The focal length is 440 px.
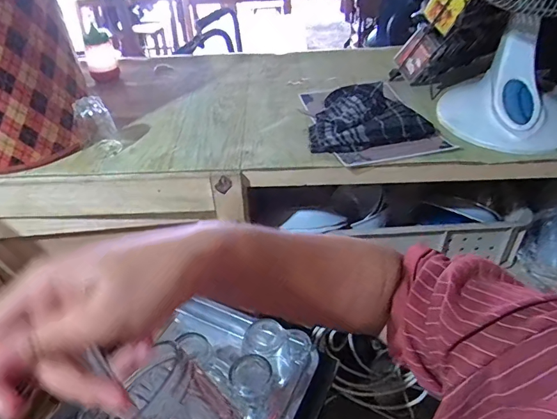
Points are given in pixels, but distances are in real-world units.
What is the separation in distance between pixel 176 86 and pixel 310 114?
0.354m

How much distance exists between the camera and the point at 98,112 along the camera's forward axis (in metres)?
0.784

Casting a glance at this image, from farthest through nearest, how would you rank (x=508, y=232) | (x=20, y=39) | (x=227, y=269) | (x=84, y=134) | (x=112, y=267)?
(x=508, y=232)
(x=84, y=134)
(x=20, y=39)
(x=227, y=269)
(x=112, y=267)

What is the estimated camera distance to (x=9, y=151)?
741mm

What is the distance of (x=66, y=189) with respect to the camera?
30.20 inches

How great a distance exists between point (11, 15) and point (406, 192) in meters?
0.814

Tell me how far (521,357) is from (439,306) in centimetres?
6.5

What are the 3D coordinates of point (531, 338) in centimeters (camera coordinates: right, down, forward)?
(16.4, 8.4, 28.5)

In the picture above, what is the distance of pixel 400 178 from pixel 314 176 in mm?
155

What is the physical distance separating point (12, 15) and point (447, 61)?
85.2 centimetres

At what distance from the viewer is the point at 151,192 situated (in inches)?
30.02

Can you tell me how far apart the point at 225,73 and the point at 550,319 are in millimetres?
953

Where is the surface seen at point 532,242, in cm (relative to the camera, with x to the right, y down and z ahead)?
(58.8, 7.5, 101.6)

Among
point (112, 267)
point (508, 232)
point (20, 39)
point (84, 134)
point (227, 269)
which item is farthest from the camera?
point (508, 232)

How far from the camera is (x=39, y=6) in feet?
2.253

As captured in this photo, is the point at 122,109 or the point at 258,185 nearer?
the point at 258,185

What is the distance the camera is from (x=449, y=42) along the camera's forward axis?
36.23 inches

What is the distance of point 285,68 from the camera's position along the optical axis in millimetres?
1129

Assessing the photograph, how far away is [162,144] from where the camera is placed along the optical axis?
816mm

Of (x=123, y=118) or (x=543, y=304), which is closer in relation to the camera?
(x=543, y=304)

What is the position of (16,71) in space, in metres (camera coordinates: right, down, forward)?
(-0.413, -0.218, 0.685)

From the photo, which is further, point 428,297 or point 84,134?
point 84,134

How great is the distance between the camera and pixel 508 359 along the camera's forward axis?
291 mm
